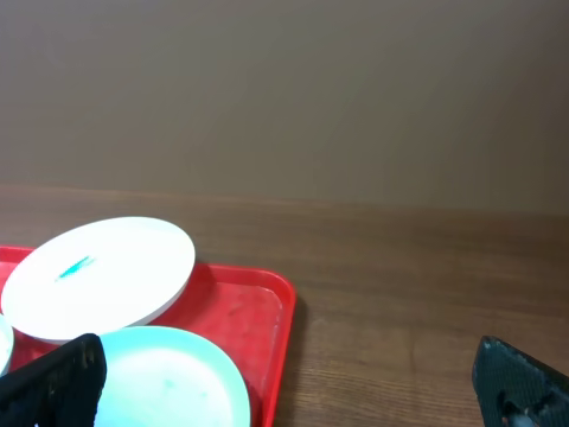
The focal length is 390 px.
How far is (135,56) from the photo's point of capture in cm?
56.5

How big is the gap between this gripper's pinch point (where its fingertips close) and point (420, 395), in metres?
0.252

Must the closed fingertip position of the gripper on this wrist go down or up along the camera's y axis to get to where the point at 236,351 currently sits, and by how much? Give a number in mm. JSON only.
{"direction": "down", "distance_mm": 86}

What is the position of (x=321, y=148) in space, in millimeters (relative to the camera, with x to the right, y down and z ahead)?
(57, -99, 587)

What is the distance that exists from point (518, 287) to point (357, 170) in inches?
10.68

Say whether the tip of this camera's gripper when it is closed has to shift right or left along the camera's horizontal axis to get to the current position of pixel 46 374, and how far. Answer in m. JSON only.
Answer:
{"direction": "left", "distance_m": 0.047}

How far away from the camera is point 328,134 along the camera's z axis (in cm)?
57.5

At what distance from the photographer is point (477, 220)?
1.875 feet

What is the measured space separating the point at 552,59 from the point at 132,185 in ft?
2.138

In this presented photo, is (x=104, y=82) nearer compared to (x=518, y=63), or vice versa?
(x=518, y=63)

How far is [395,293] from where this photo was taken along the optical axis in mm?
413

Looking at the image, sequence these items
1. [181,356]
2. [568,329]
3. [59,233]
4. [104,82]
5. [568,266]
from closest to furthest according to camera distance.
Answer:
[181,356] → [568,329] → [568,266] → [59,233] → [104,82]

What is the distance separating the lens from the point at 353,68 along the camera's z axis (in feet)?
1.733

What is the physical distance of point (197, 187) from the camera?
0.647 meters

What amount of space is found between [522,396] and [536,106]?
0.562m

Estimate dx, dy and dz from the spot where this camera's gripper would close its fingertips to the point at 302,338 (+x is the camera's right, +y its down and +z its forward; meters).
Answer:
(0.016, 0.081, 0.260)

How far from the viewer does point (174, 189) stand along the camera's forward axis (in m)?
0.655

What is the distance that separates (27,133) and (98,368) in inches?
27.49

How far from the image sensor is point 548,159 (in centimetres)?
54.5

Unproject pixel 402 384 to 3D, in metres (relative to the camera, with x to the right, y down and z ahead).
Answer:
(0.095, 0.138, 0.307)

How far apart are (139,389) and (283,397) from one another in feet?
0.368

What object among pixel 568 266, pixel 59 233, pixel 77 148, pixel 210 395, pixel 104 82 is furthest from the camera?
pixel 77 148

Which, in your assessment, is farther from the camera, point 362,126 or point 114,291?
point 362,126

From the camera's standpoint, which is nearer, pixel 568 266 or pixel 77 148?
pixel 568 266

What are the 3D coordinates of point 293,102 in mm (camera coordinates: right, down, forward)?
(13, -162, 561)

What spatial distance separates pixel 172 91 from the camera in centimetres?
58.0

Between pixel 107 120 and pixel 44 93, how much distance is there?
10.7cm
